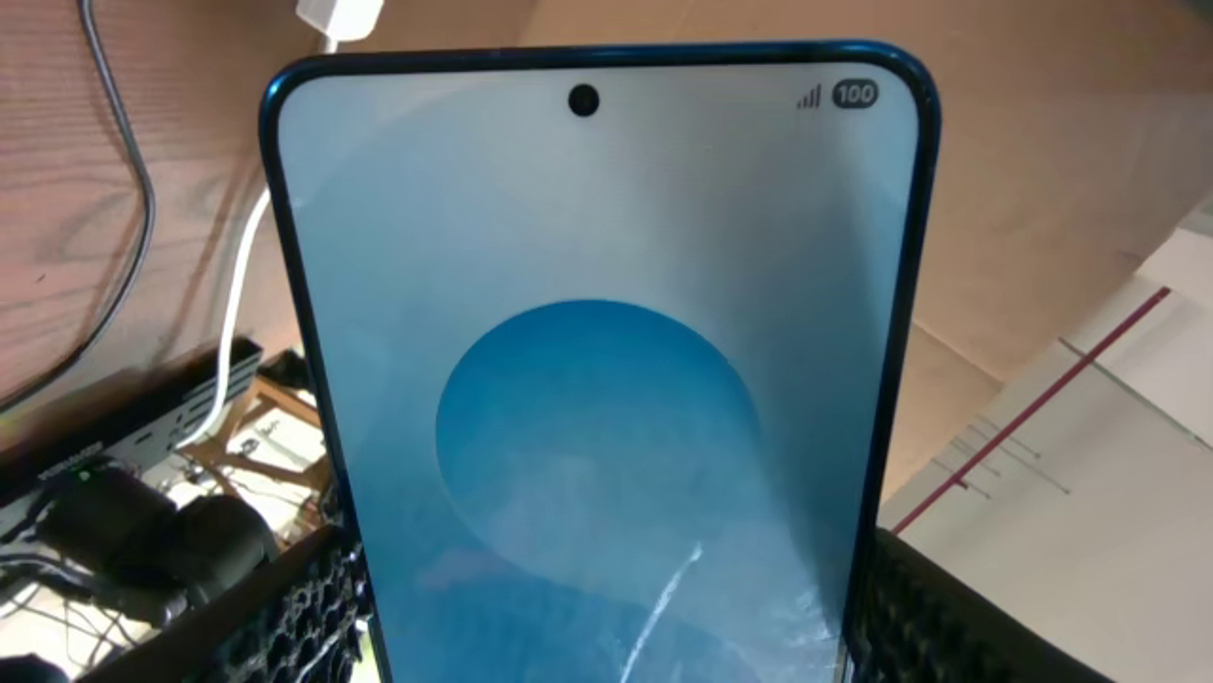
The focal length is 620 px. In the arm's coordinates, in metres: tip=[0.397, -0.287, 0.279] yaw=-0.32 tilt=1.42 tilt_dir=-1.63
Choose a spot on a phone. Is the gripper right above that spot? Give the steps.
Phone: at (597, 382)
Spot straight below the gripper: (604, 559)
Error right in the picture ≈ 0.025 m
Error up in the picture ≈ 0.007 m
Picture right, in the arm's axes = (cos(yaw), sin(yaw)) = (cos(-0.32), sin(-0.32)) = (0.949, -0.315)
Picture up, in the arm's axes = (-sin(yaw), cos(yaw)) = (0.315, 0.949)
Move = error right × picture right + error up × picture up = 0.025 × (0.949, -0.315) + 0.007 × (0.315, 0.949) = (0.026, -0.001) m
Target = tip + move = (0.397, -0.287) + (0.026, -0.001) = (0.423, -0.288) m
Length of the move = √(0.026² + (-0.001)²) = 0.026 m
Lined up (within 0.02 m)? 0.026 ≥ 0.02, so no
